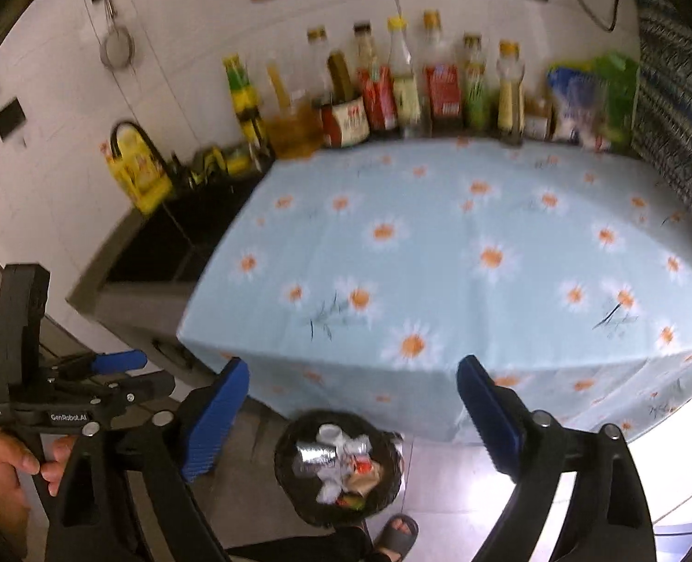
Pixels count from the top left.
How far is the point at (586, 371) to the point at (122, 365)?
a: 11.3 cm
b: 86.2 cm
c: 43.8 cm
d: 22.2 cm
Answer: c
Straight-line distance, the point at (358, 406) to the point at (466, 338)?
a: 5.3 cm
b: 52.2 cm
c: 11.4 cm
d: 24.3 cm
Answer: d
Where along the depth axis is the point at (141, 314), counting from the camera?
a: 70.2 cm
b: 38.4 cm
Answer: b
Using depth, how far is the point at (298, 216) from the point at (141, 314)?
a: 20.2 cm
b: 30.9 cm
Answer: b
